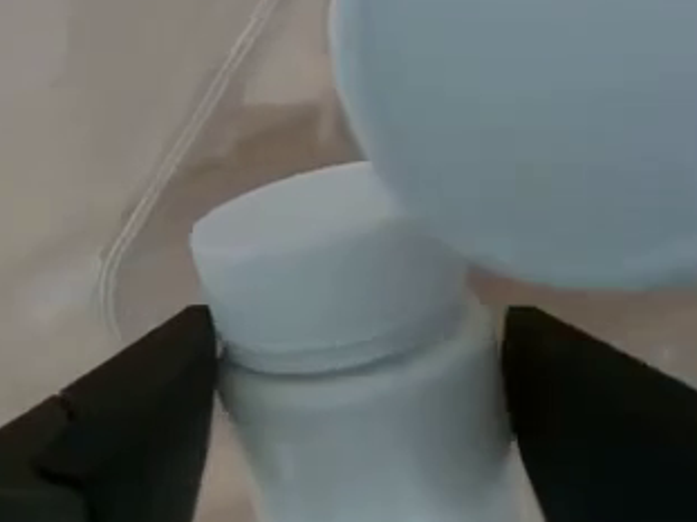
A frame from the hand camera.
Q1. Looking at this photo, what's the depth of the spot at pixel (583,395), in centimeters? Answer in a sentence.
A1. In this image, the depth of the spot at pixel (583,395) is roughly 8.4 centimeters.

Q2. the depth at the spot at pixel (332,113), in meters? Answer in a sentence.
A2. Along the camera's viewing axis, the spot at pixel (332,113) is 0.122 meters out.

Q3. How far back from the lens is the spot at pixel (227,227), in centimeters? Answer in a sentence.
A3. From the viewpoint of this photo, the spot at pixel (227,227) is 10.0 centimeters away.

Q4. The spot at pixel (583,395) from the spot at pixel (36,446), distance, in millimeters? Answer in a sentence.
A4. The spot at pixel (583,395) and the spot at pixel (36,446) are 57 millimeters apart.

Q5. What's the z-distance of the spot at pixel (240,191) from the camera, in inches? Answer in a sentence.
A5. The camera sees the spot at pixel (240,191) at a depth of 5.0 inches.

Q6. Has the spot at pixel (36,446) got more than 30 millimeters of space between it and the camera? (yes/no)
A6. yes

